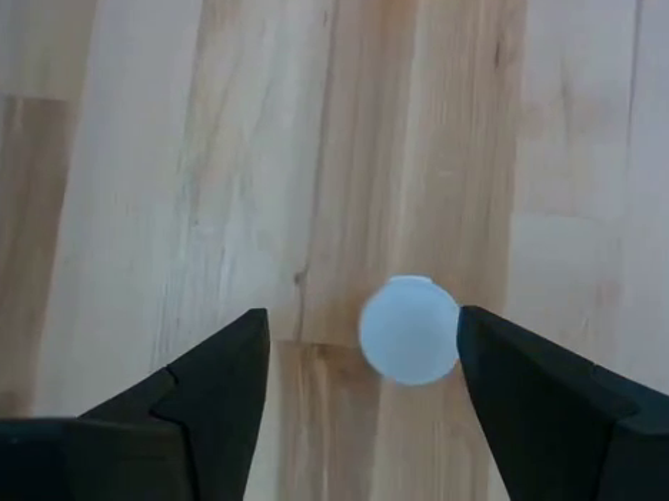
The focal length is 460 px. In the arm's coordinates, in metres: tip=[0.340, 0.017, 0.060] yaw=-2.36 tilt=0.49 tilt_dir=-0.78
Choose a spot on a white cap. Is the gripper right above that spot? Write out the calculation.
White cap: pixel (409, 330)
Where the gripper would land: (361, 328)
Error right in the image ≈ 0.012 m
Error up in the image ≈ -0.001 m
Image right, in the arm's axes = (cos(yaw), sin(yaw)) = (cos(-2.36), sin(-2.36)) = (-0.710, -0.704)
Image up, in the arm's axes = (-sin(yaw), cos(yaw)) = (0.704, -0.710)
Move = error right × image right + error up × image up = 0.012 × (-0.710, -0.704) + (-0.001) × (0.704, -0.710) = (-0.009, -0.008) m
Target = tip + move = (0.340, 0.017) + (-0.009, -0.008) = (0.331, 0.009) m
Length of the move = √((-0.009)² + (-0.008)²) = 0.012 m
Lined up (within 0.02 m)? 0.012 < 0.02, so yes
